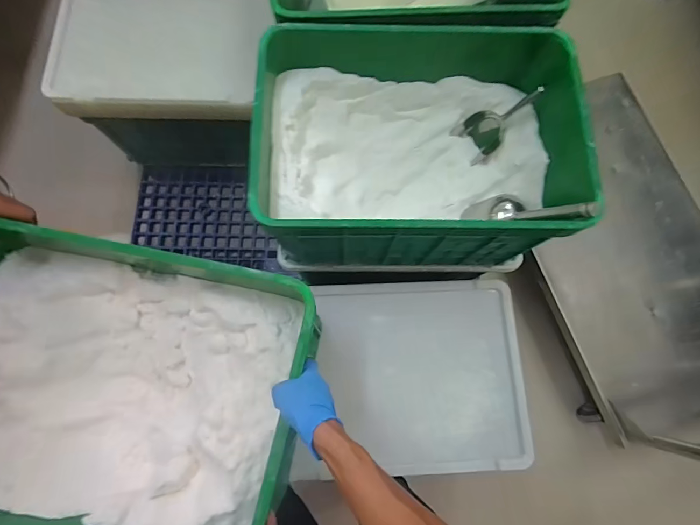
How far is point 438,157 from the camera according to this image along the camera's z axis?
2.921 ft

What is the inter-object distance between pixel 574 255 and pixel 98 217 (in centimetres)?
197.4

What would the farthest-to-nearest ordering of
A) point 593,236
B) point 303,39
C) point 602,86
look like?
point 602,86, point 593,236, point 303,39

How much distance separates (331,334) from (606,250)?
3.448ft

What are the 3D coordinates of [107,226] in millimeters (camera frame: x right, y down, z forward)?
(-1083, -160, 1574)

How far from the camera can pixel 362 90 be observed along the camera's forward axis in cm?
83.6

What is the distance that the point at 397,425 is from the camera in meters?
0.851

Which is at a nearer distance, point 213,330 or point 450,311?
point 213,330

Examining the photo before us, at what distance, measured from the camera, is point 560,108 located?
0.720 meters

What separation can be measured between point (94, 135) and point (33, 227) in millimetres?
1240

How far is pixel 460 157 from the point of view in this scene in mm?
884

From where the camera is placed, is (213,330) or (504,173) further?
(504,173)

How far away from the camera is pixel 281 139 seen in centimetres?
72.7

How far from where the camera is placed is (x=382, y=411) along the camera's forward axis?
861 millimetres

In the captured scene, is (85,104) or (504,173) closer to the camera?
(504,173)

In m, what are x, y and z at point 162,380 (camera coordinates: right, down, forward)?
(-0.366, 0.231, 0.688)

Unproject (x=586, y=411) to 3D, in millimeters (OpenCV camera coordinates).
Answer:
(829, 523, 1232)

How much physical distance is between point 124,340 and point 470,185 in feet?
2.768

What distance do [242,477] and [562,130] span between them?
866 millimetres

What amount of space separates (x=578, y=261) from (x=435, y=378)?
80.9cm

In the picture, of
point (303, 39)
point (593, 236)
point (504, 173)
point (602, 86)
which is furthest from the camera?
point (602, 86)

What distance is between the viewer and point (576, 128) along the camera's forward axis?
2.231 ft

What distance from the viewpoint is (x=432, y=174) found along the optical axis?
90.5 cm
